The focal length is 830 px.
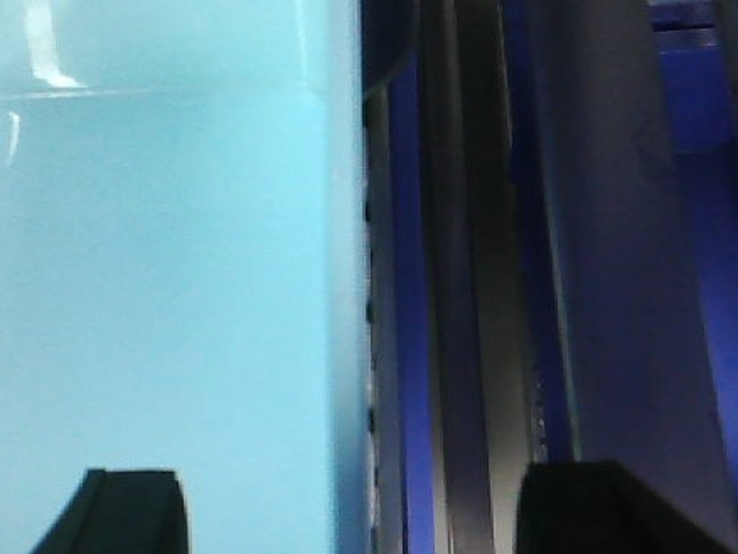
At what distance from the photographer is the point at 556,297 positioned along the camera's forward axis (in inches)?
9.53

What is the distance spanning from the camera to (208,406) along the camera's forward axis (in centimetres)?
21.2

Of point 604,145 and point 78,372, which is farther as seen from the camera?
point 604,145

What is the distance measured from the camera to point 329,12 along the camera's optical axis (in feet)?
0.605

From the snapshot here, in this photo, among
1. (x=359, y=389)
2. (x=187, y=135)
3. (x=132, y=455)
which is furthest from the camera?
(x=187, y=135)

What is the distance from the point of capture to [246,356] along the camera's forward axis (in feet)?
0.726

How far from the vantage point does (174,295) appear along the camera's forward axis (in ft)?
0.716

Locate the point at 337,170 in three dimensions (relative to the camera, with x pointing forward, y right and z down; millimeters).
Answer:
(170, -6, -22)

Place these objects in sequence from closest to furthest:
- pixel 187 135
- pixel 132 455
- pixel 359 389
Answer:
1. pixel 359 389
2. pixel 132 455
3. pixel 187 135

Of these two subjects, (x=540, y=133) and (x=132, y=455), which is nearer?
(x=132, y=455)

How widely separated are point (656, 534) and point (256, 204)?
0.165 m

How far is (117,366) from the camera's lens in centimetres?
20.8

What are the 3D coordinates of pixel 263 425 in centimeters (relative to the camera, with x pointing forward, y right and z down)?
(22.0, -2.8, 3.9)

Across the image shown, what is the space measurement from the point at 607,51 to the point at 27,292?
0.597 feet

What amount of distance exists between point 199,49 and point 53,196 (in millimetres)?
56

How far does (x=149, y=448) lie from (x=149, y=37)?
10.4 cm

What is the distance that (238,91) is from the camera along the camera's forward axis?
0.229 metres

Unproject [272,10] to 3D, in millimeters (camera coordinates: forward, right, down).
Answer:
(221, -25, -70)

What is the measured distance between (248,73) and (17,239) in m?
0.077

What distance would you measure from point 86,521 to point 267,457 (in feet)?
0.414

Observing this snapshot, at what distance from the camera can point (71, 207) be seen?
223mm

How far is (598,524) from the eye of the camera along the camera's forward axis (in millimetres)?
96

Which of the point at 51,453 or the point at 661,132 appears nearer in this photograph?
the point at 51,453
